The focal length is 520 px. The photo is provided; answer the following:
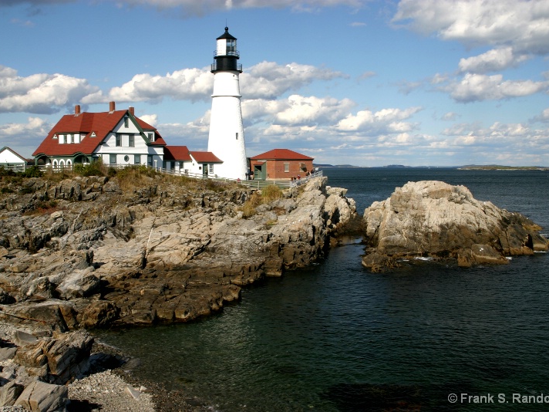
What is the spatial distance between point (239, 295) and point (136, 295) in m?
5.54

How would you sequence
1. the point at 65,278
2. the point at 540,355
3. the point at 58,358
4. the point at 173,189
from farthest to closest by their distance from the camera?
the point at 173,189 > the point at 65,278 > the point at 540,355 > the point at 58,358

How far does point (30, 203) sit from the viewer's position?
127 ft

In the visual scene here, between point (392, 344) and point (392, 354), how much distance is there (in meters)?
1.10

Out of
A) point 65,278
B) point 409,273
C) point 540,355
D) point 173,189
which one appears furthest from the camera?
point 173,189

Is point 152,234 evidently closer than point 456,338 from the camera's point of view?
No

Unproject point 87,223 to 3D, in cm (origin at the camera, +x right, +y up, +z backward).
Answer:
(-1342, -124, -3746)

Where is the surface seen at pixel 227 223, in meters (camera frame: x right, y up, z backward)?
(-3.45, -1.28, -38.68)

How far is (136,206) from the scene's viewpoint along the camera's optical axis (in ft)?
131

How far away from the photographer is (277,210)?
4188cm

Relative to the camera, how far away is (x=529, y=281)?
3205 cm

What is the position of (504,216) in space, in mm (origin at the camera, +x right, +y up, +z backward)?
(19814, -896, -45060)

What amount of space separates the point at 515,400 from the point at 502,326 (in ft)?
23.6

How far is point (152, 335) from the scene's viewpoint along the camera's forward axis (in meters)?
23.6

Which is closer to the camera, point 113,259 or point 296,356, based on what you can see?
point 296,356

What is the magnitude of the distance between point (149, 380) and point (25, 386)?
14.9 ft

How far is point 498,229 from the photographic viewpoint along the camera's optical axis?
4127cm

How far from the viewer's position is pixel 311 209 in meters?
40.8

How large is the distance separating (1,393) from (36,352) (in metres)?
2.59

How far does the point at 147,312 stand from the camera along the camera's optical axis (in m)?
25.2

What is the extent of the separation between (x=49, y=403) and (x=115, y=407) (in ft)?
7.93

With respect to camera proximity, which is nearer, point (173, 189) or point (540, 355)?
point (540, 355)

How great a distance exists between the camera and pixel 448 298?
1141 inches
